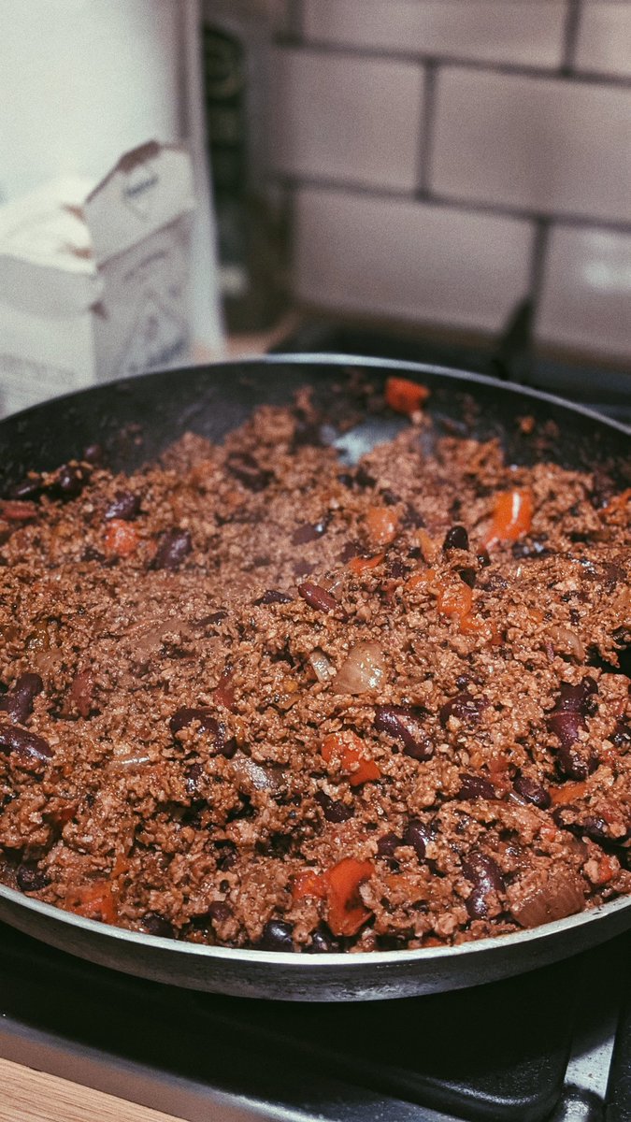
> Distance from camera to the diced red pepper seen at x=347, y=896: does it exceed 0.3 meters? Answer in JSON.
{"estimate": true}
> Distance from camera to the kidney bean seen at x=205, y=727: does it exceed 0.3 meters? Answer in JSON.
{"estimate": true}
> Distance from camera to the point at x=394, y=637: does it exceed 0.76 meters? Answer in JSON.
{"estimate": false}
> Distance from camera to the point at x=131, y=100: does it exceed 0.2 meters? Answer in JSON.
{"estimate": true}
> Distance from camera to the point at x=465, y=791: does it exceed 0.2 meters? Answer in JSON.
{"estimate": true}
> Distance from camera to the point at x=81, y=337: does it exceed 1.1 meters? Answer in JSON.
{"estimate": false}
